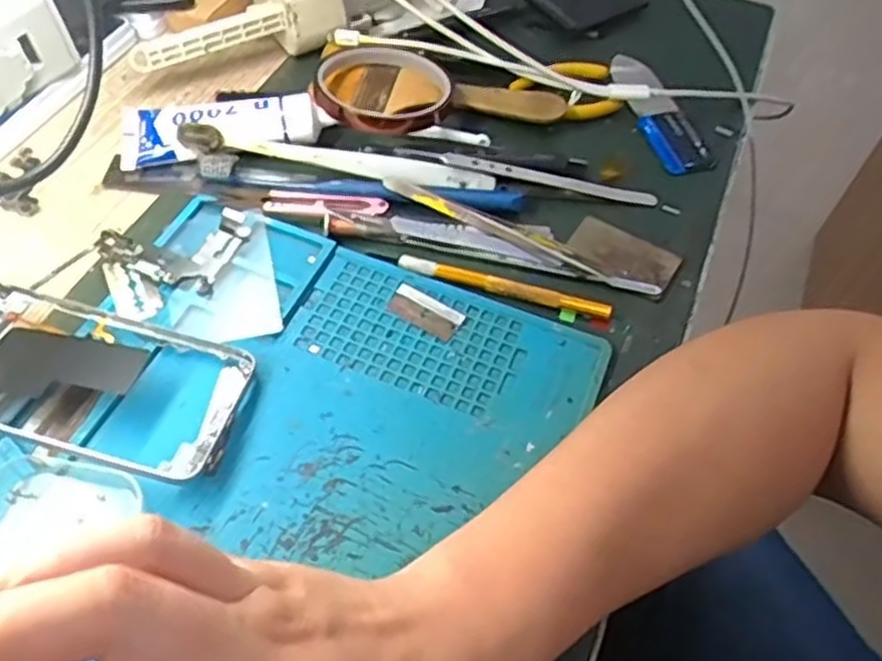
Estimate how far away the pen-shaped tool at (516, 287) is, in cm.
40.9
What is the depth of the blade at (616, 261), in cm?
43.0
